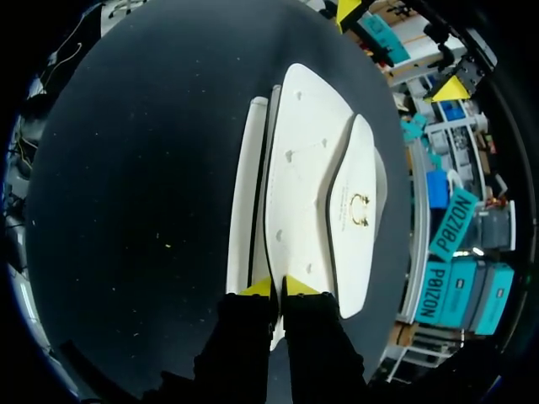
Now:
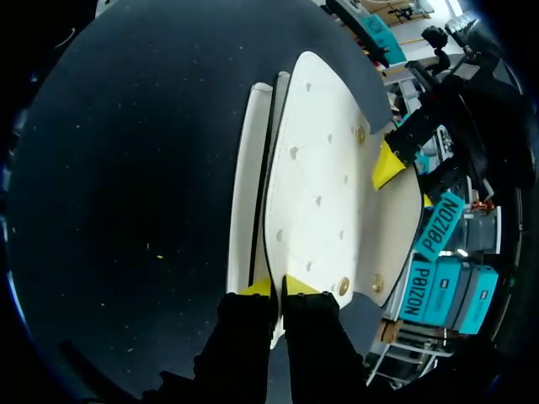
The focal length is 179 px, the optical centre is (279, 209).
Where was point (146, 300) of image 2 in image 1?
[153, 287]
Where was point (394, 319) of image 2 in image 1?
[410, 322]
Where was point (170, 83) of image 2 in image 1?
[175, 95]
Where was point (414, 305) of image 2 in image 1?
[430, 307]
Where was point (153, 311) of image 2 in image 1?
[159, 299]
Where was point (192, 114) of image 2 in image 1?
[196, 121]
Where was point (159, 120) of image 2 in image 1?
[167, 128]
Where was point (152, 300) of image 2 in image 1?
[158, 288]
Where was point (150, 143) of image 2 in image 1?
[160, 148]
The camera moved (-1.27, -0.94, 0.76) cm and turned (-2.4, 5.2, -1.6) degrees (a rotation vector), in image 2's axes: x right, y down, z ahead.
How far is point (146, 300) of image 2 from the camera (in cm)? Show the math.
Match in image 1: (153, 287)
Lens distortion: too large to triangulate
Depth by eye ≈ 8.0 cm
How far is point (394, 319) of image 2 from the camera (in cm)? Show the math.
Match in image 1: (410, 322)
Lens distortion: too large to triangulate
Depth by eye ≈ 68.4 cm
